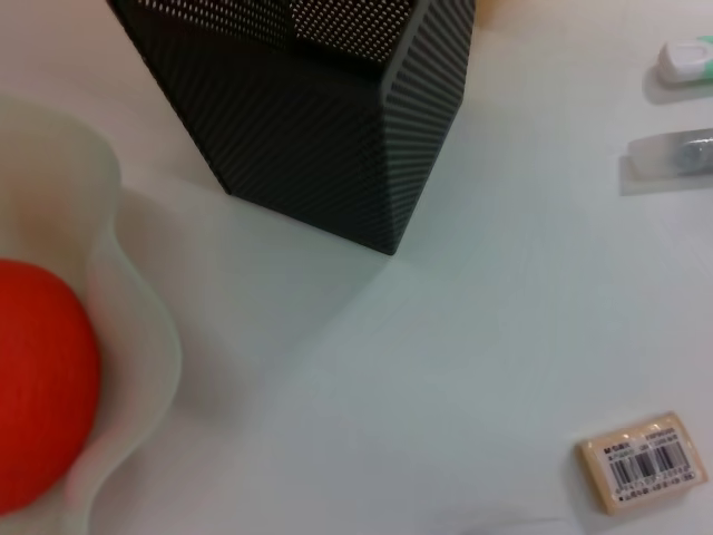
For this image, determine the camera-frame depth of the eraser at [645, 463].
Its depth is about 211 millimeters.
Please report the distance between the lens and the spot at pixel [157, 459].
231 millimeters from the camera.
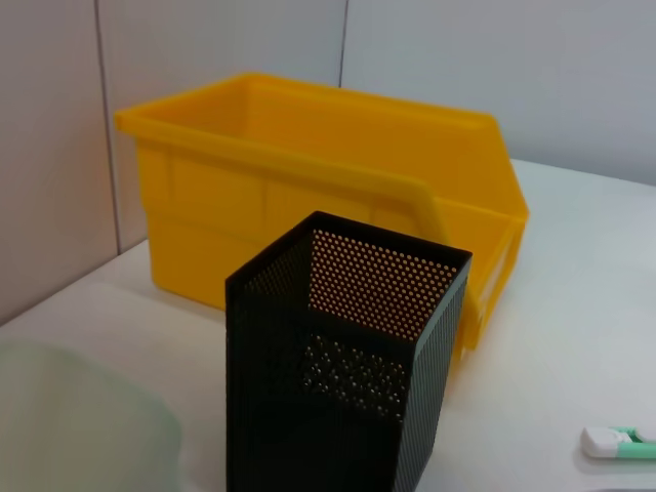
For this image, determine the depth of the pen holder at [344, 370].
Its depth is about 208 millimeters.
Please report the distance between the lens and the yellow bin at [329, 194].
305 millimeters from the camera.
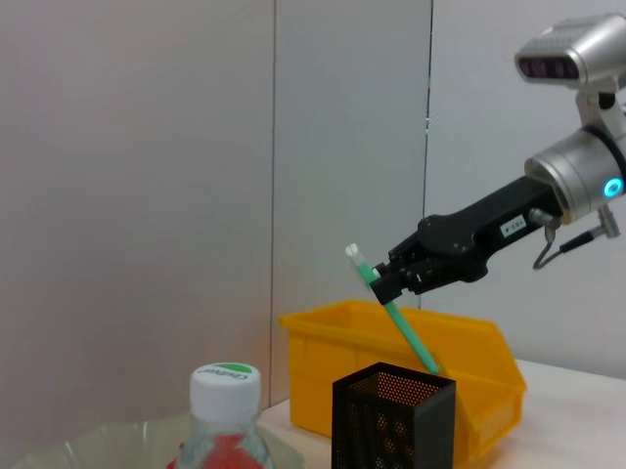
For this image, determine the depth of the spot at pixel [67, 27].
Its depth is about 442 millimeters.
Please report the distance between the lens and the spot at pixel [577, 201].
444 millimeters from the camera.
